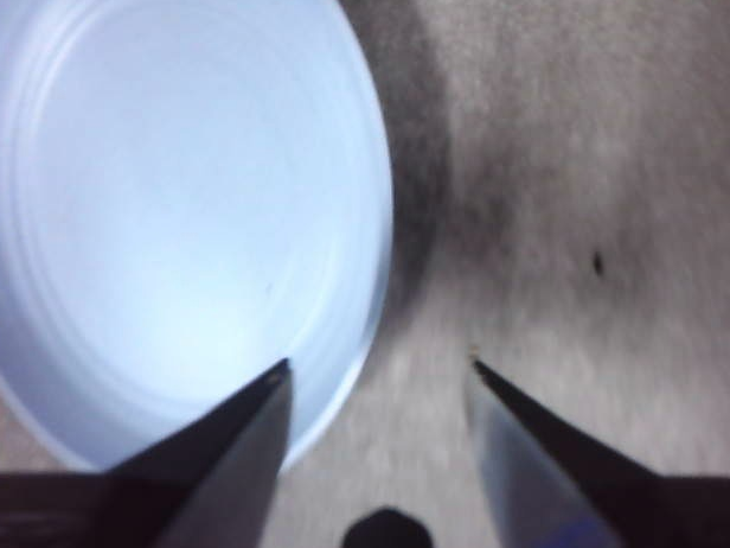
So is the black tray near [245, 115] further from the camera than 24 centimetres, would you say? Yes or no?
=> no black tray visible
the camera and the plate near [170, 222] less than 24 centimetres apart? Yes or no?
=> yes
